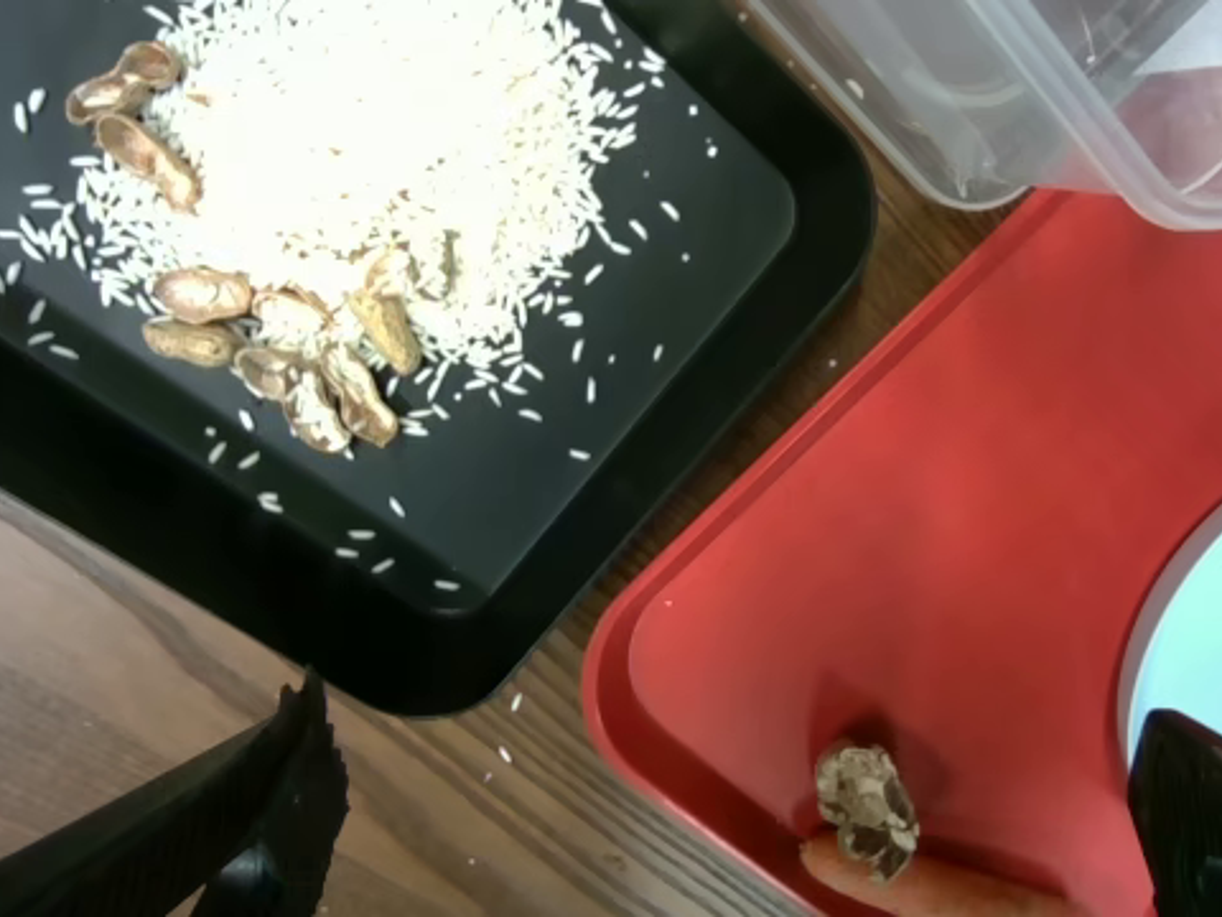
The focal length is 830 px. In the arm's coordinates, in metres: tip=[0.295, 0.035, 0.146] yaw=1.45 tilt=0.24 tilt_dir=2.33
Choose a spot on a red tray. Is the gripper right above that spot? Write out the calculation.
Red tray: at (892, 599)
Going straight down, the gripper lands at: (657, 452)
Offset right in the picture ≈ 0.078 m
Offset up in the picture ≈ -0.058 m
Picture right, in the arm's axes = (cos(yaw), sin(yaw)) = (cos(1.45), sin(1.45)) = (0.121, 0.993)
Picture up, in the arm's axes = (-sin(yaw), cos(yaw)) = (-0.993, 0.121)
Move = offset right × picture right + offset up × picture up = 0.078 × (0.121, 0.993) + (-0.058) × (-0.993, 0.121) = (0.067, 0.070) m
New position = tip + move = (0.295, 0.035) + (0.067, 0.070) = (0.362, 0.105) m
Length of the move = √(0.067² + 0.070²) = 0.097 m
Lined up (within 0.02 m)? 0.097 ≥ 0.02, so no
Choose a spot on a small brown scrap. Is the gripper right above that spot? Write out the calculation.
Small brown scrap: at (869, 806)
Going straight down, the gripper lands at: (657, 452)
Offset right in the picture ≈ 0.068 m
Offset up in the picture ≈ -0.124 m
Picture right, in the arm's axes = (cos(yaw), sin(yaw)) = (cos(1.45), sin(1.45)) = (0.121, 0.993)
Picture up, in the arm's axes = (-sin(yaw), cos(yaw)) = (-0.993, 0.121)
Move = offset right × picture right + offset up × picture up = 0.068 × (0.121, 0.993) + (-0.124) × (-0.993, 0.121) = (0.131, 0.053) m
New position = tip + move = (0.295, 0.035) + (0.131, 0.053) = (0.426, 0.088) m
Length of the move = √(0.131² + 0.053²) = 0.141 m
Lined up (within 0.02 m)? 0.141 ≥ 0.02, so no
